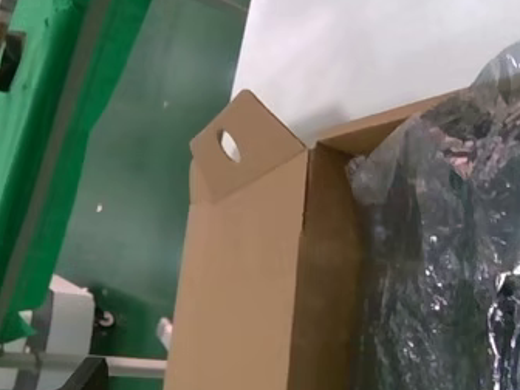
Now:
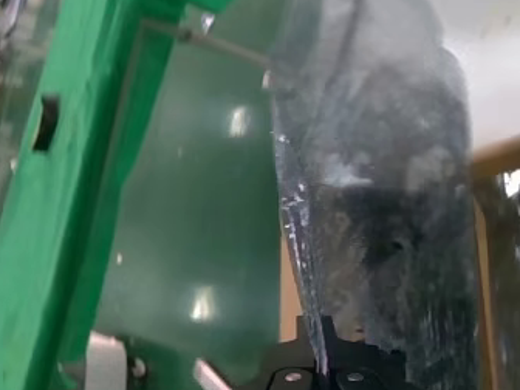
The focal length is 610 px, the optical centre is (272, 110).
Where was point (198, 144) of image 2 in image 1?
[186, 99]
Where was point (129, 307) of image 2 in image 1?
[104, 258]
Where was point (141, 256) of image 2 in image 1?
[121, 208]
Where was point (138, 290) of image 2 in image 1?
[115, 242]
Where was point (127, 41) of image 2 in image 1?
out of view
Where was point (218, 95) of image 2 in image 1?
[210, 50]
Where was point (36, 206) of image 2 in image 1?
out of view
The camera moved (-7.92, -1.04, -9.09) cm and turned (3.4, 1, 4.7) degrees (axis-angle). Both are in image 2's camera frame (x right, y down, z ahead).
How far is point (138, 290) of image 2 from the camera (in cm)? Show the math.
In image 1: (115, 242)
Lens distortion: small
With the camera's turn undone = (115, 242) rotated by (-3.4, -1, -4.7) degrees = (114, 294)
Shift in x = 114 - 138 = -24 px
Pixels from centre = 114 - 272 = -158 px
Depth = (focal length × move right - pixels from centre × move ahead) / shift = (610 × (-7.92) - (-158) × (-9.09)) / (-24) = (-4831.2 - 1436.22) / (-24) = -6267.42 / (-24) = 261.1 cm
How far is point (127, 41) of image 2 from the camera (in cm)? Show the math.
In image 1: out of view, so can't triangulate
Depth ≈ 120.0 cm
